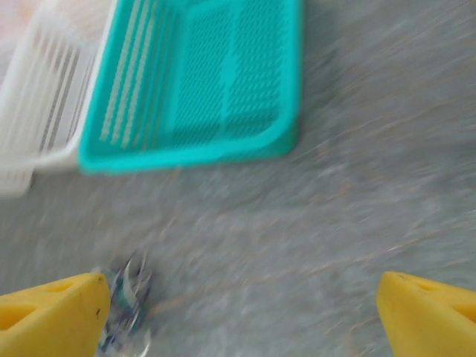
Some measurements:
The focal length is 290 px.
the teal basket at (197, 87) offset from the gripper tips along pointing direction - 37 cm
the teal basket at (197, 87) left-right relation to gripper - left
